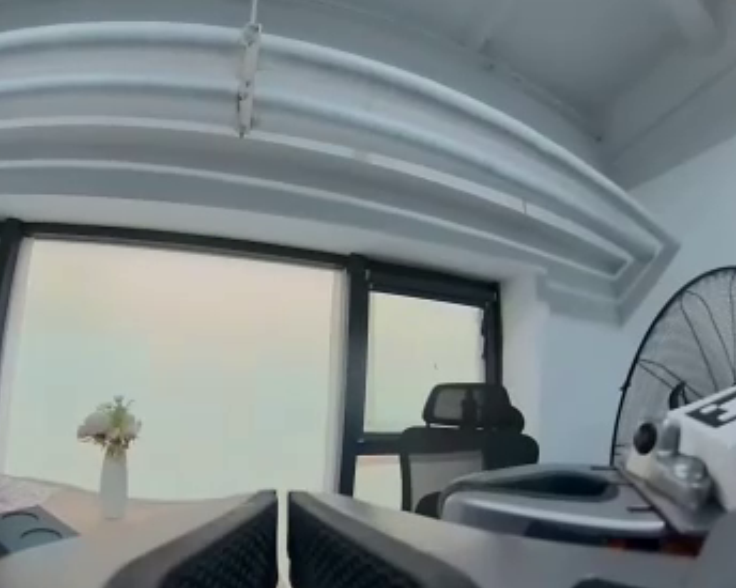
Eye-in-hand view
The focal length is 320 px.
Input: For the container at pixel (26, 531) and the spot at pixel (272, 31), whose distance to the camera is larger? Format: JSON
Output: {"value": "spot at pixel (272, 31)"}
Input: dist the spot at pixel (80, 219) to the spot at pixel (212, 360) (centimetres)? Format: JSON
Output: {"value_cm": 89.1}
Input: Judge whether the spot at pixel (80, 219) lies more than 200 cm away from the camera. Format: JSON
Output: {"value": false}
Input: What's the depth to the spot at pixel (212, 360) (centimetres)? Format: JSON
Output: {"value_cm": 126.4}
Input: Taking depth into account, what's the distance between the container at pixel (26, 531) and the spot at pixel (28, 135) (centimetres)? Format: JSON
Output: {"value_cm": 143.1}
Input: Please determine how far apart the spot at pixel (272, 31) and the spot at pixel (520, 445) are. Report lengths in centimetres. Format: JSON
Output: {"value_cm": 218.3}
